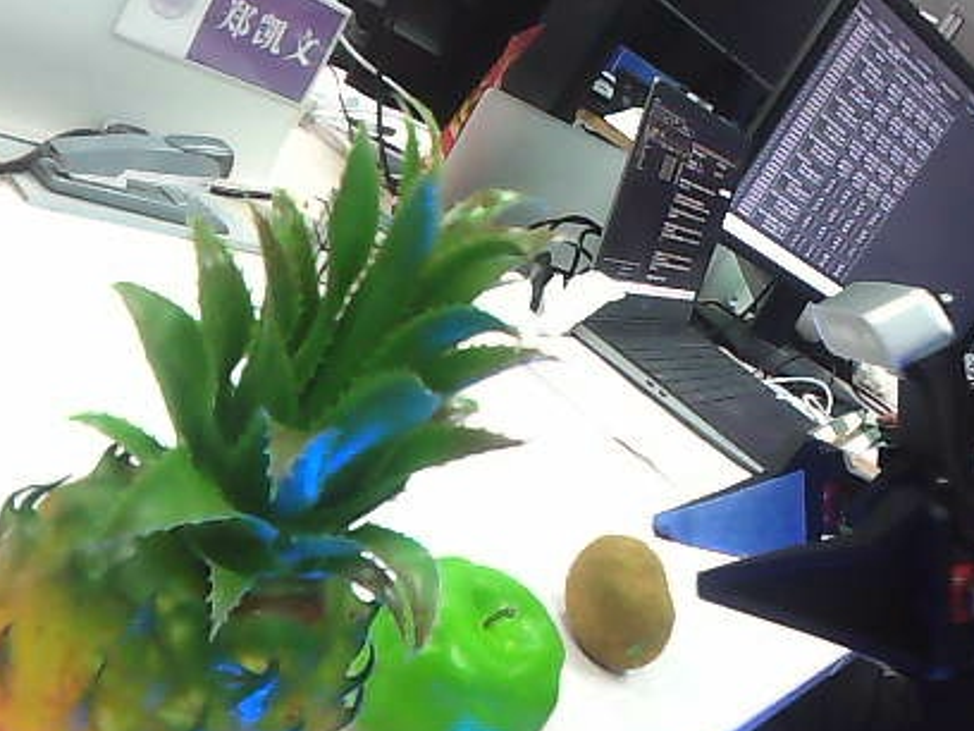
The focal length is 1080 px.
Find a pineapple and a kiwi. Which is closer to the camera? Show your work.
Pineapple: at (91, 725), depth ≈ 21.3 cm
Kiwi: at (621, 603), depth ≈ 53.7 cm
Compare the depths: 21.3 < 53.7
Answer: pineapple
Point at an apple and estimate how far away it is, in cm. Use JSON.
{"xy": [464, 670], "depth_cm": 38.1}
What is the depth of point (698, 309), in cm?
153.1
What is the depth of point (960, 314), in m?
1.63
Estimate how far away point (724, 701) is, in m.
0.60
